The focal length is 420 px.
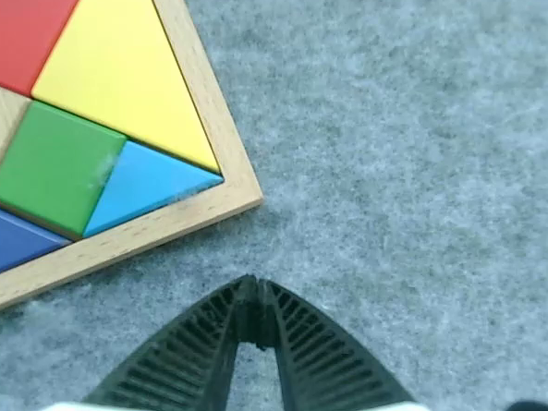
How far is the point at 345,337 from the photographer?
3.81 inches

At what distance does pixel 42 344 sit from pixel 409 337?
0.387ft

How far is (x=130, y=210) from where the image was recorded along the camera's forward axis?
0.13 meters

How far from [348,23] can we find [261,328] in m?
0.11

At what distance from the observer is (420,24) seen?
0.15 meters

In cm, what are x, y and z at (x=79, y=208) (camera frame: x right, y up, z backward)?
(-6.2, -0.1, -13.4)

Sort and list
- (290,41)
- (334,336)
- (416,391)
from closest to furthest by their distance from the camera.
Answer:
(334,336), (416,391), (290,41)

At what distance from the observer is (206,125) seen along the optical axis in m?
0.14

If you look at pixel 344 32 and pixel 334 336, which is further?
pixel 344 32

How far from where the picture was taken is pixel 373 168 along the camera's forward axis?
0.457ft

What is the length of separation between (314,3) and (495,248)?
10.5 centimetres

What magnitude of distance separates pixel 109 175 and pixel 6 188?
0.03 m

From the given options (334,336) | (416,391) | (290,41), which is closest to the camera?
(334,336)

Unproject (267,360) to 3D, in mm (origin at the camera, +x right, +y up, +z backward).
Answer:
(-2, -49, -132)

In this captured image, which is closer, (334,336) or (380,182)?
(334,336)

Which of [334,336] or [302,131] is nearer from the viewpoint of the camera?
[334,336]

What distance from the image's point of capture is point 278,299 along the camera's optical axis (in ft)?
0.37

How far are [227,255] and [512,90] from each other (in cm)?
11.1

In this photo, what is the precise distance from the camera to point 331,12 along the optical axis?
15.0 cm

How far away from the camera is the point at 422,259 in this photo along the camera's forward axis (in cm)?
13.4

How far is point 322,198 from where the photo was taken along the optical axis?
13.9 cm

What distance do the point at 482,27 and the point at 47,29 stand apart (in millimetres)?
150

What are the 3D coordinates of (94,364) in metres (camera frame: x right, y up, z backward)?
(-0.057, -0.051, -0.135)
